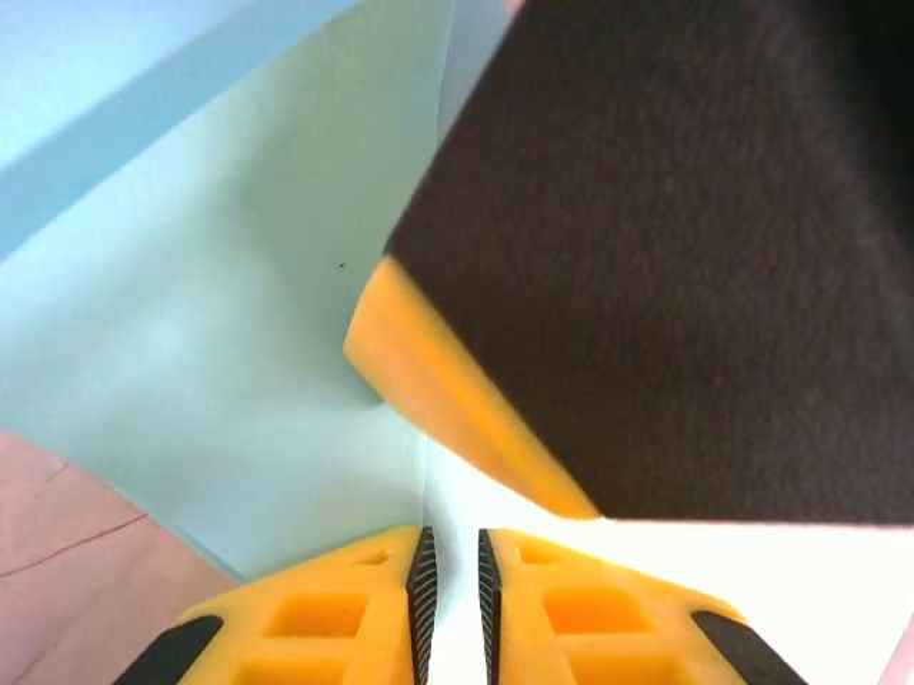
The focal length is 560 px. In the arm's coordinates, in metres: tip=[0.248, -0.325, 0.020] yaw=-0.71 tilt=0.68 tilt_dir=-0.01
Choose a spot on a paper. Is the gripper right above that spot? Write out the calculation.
Paper: pixel (176, 313)
Spot straight below the gripper: (441, 549)
Offset right in the image ≈ -0.040 m
Offset up in the image ≈ 0.041 m
Image right, in the arm's axes = (cos(yaw), sin(yaw)) = (cos(-0.71), sin(-0.71)) = (0.758, -0.652)
Image up, in the arm's axes = (-sin(yaw), cos(yaw)) = (0.652, 0.758)
Move = offset right × image right + offset up × image up = -0.040 × (0.758, -0.652) + 0.041 × (0.652, 0.758) = (-0.004, 0.057) m
Target = tip + move = (0.248, -0.325) + (-0.004, 0.057) = (0.244, -0.268) m
Length of the move = √((-0.004)² + 0.057²) = 0.057 m
Lined up (within 0.02 m)? 0.057 ≥ 0.02, so no
